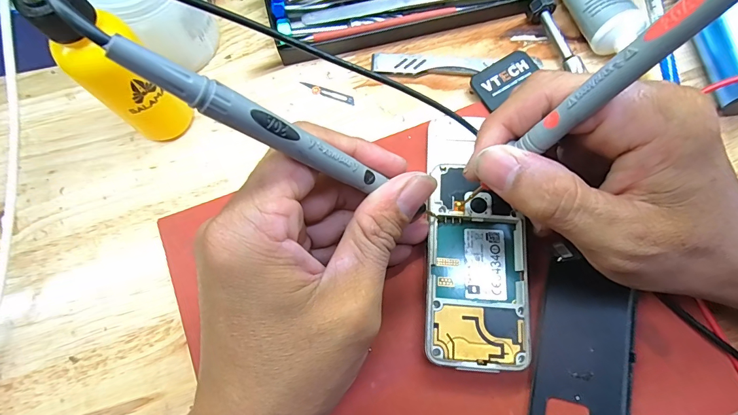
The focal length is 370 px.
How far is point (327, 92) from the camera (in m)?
0.230
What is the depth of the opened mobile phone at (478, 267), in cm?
18.4
